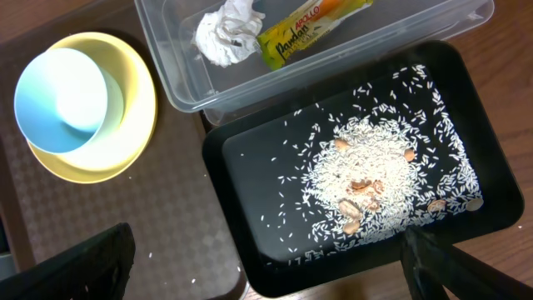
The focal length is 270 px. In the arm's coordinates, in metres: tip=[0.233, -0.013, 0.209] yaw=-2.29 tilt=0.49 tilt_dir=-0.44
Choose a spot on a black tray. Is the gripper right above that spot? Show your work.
Black tray: pixel (239, 171)
Going straight down, the gripper lands at: (292, 186)
Error right in the picture ≈ -0.062 m
Error up in the picture ≈ 0.018 m
Picture right, in the arm's axes = (cos(yaw), sin(yaw)) = (cos(-2.29), sin(-2.29)) = (-0.659, -0.752)
Picture up, in the arm's axes = (-sin(yaw), cos(yaw)) = (0.752, -0.659)
Move = error right × picture right + error up × picture up = -0.062 × (-0.659, -0.752) + 0.018 × (0.752, -0.659) = (0.054, 0.035) m
New position = tip + move = (0.233, -0.013) + (0.054, 0.035) = (0.287, 0.022) m
Length of the move = √(0.054² + 0.035²) = 0.064 m
Lined up (within 0.02 m)? 0.064 ≥ 0.02, so no
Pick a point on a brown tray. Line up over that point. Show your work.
Brown tray: pixel (158, 197)
Going straight down, the gripper lands at: (292, 186)
Error right in the picture ≈ -0.165 m
Error up in the picture ≈ -0.017 m
Picture right, in the arm's axes = (cos(yaw), sin(yaw)) = (cos(-2.29), sin(-2.29)) = (-0.659, -0.752)
Picture up, in the arm's axes = (-sin(yaw), cos(yaw)) = (0.752, -0.659)
Move = error right × picture right + error up × picture up = -0.165 × (-0.659, -0.752) + (-0.017) × (0.752, -0.659) = (0.096, 0.135) m
New position = tip + move = (0.233, -0.013) + (0.096, 0.135) = (0.329, 0.122) m
Length of the move = √(0.096² + 0.135²) = 0.166 m
Lined up before moving (within 0.02 m)? 0.166 ≥ 0.02, so no
